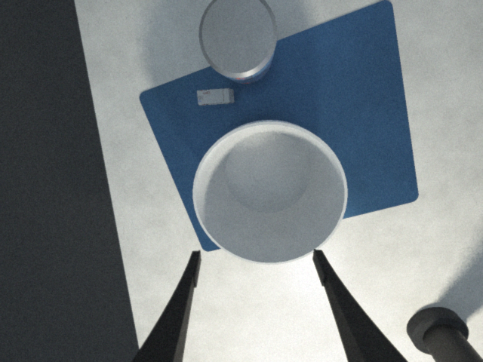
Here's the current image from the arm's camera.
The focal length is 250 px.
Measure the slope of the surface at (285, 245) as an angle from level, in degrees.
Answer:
86
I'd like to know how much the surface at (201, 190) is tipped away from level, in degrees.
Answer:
87
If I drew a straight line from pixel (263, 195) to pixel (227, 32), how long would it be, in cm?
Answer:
23.1
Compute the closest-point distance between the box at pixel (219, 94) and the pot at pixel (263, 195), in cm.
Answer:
3.1
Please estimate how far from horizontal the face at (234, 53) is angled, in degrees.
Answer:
0
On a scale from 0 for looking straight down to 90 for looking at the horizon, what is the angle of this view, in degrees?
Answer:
19
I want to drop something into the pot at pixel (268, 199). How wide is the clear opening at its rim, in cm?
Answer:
16.8
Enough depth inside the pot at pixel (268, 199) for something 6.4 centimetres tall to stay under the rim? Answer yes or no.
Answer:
yes
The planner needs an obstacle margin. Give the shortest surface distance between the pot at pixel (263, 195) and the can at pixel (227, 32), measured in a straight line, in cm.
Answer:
4.5
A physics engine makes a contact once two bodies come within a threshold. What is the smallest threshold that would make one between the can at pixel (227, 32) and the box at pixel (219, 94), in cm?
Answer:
1.0
